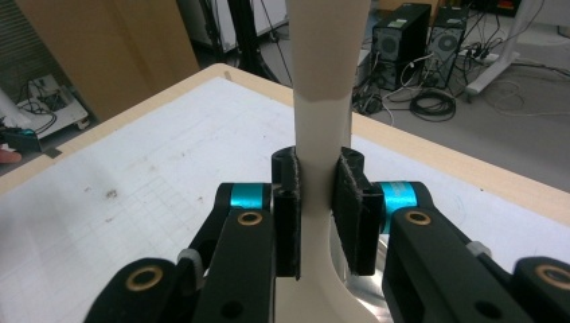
[request] depth check: the surface at (394, 14) vs the surface at (336, 67), which is farther
[reply] surface at (394, 14)
[request] distance from camera to the surface at (553, 233)? In cm, please. Just the number.
[reply] 32
[request] I want to know how far the surface at (336, 67) is from the surface at (394, 14). In cm, please. Just the number.
[reply] 182
[request] Of the surface at (418, 158) and the surface at (399, 53), which has the smaller depth?
[reply] surface at (418, 158)
[request] The surface at (511, 70) — depth? In cm, please. Just the number.
[reply] 166
